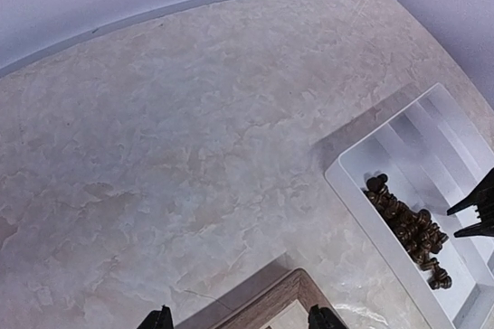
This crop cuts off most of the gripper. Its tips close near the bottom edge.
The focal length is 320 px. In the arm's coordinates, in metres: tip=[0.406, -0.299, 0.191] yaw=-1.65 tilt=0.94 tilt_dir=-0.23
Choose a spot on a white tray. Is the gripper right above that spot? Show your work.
White tray: at (431, 151)
Going straight down, the gripper lands at: (198, 320)
Error right in the picture: about 0.309 m
Error up in the picture: about 0.193 m
Picture right, in the arm's axes = (cos(yaw), sin(yaw)) = (cos(-1.65), sin(-1.65)) = (-0.079, -0.997)
Picture up, in the arm's axes = (-sin(yaw), cos(yaw)) = (0.997, -0.079)
Move = error right * picture right + error up * picture up = 0.309 * (-0.079, -0.997) + 0.193 * (0.997, -0.079) = (0.168, -0.323) m
Target = tip + move = (0.406, -0.299) + (0.168, -0.323) = (0.574, -0.622) m
Distance to move = sqrt(0.168^2 + (-0.323)^2) = 0.364 m
Lined up (within 0.02 m)? 0.364 >= 0.02, so no
